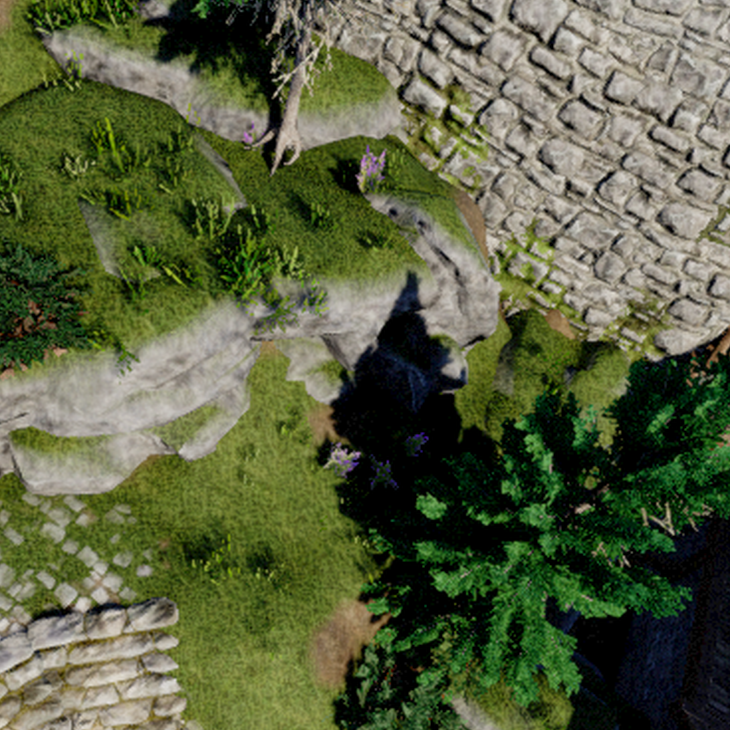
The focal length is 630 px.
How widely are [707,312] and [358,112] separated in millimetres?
8466

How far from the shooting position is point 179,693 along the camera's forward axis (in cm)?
914

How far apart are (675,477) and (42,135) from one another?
11184 millimetres

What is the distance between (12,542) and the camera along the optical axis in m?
9.25

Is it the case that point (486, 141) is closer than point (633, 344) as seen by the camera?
Yes

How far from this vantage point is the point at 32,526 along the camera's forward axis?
9.50 metres

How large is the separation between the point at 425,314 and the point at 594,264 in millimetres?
4682

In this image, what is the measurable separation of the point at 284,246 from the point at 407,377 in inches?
145

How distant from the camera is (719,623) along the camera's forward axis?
520 inches

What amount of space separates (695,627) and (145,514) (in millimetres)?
11105

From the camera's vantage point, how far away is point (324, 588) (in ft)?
34.7

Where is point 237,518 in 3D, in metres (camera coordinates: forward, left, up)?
(10.53, 2.25, -2.69)

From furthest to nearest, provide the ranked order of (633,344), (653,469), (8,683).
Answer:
(633,344)
(8,683)
(653,469)

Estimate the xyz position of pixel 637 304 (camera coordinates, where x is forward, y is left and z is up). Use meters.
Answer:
(15.10, -5.77, 1.19)

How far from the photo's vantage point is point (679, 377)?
7.91m

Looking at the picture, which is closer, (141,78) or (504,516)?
(504,516)

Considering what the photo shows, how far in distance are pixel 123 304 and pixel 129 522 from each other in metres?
3.65

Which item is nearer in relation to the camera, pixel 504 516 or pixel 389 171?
pixel 504 516

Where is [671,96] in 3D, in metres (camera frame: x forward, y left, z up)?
(13.03, -5.36, 4.73)

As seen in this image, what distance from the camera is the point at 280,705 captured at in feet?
31.4

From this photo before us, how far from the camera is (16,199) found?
963 centimetres

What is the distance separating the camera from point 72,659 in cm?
854

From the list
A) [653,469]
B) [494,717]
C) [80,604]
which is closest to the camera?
[653,469]
